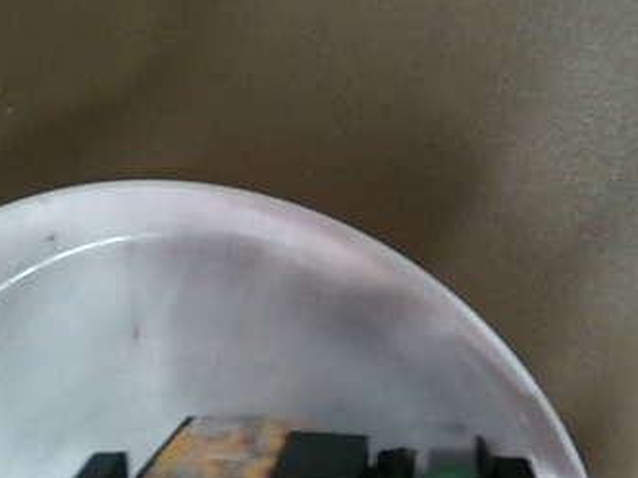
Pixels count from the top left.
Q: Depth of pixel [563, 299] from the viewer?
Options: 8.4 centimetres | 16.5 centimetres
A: 16.5 centimetres
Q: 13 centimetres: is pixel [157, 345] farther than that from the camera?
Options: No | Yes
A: Yes
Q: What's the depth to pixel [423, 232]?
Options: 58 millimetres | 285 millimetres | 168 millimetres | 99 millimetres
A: 168 millimetres
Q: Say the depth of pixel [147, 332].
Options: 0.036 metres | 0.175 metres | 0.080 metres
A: 0.175 metres
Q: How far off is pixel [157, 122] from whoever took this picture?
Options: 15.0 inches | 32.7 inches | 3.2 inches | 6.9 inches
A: 6.9 inches
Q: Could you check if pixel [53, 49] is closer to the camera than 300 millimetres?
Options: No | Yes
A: Yes
